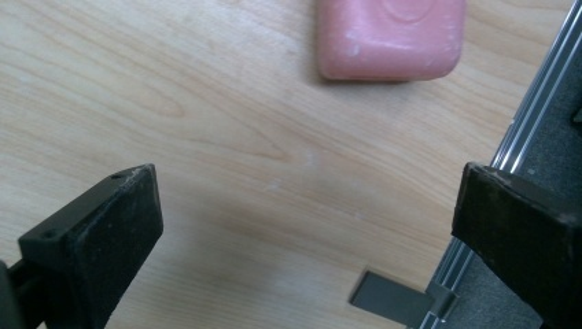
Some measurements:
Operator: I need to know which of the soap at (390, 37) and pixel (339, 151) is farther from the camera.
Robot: Pixel (339, 151)
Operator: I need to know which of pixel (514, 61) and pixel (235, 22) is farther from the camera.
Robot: Pixel (514, 61)
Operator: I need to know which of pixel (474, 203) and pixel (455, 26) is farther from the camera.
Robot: Pixel (455, 26)
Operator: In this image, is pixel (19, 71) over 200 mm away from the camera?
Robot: No
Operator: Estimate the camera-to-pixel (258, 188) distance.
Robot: ~139 mm
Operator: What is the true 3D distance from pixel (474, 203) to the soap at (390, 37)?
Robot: ~62 mm
